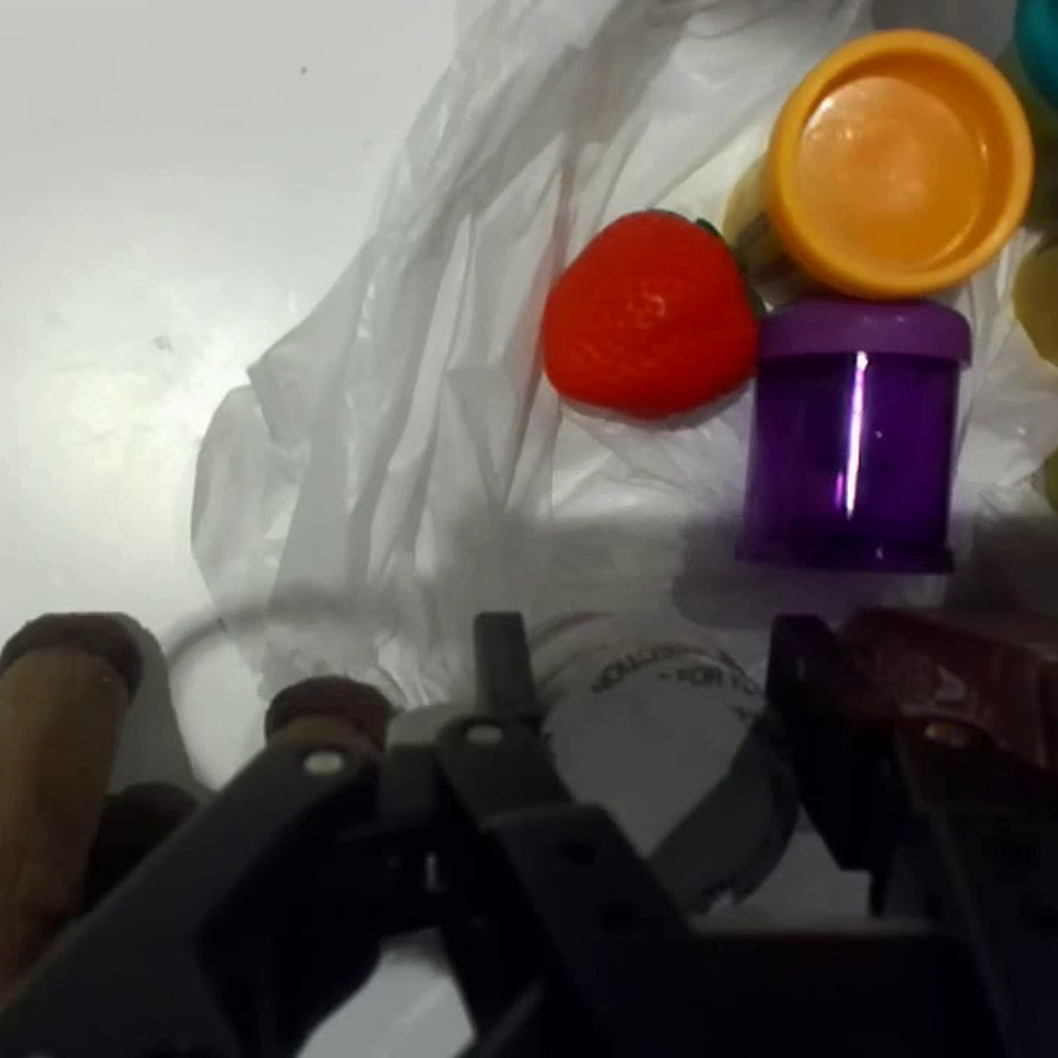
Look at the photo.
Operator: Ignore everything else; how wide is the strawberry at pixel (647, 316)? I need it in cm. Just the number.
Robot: 4.5
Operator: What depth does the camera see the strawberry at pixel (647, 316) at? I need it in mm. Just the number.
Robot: 223
